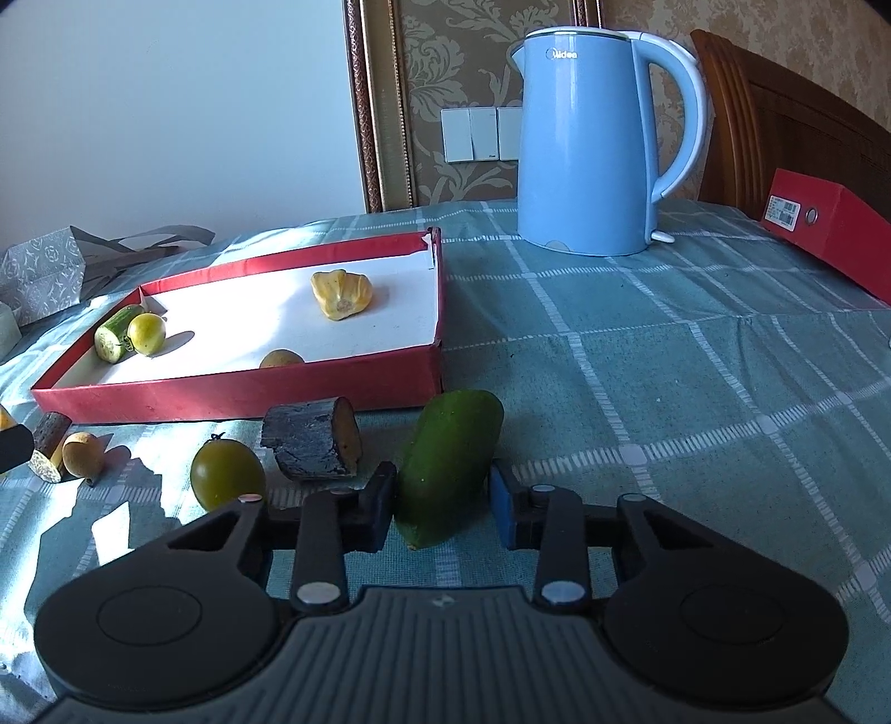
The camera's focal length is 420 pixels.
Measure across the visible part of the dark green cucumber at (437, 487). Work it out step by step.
Physical size: about 6.0 cm
Edges: (418, 549), (469, 389)
Apparent size = sqrt((469 - 418)^2 + (549 - 389)^2) = 168 px
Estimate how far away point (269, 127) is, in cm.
57.9
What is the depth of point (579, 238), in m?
0.374
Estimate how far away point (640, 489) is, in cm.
15.7
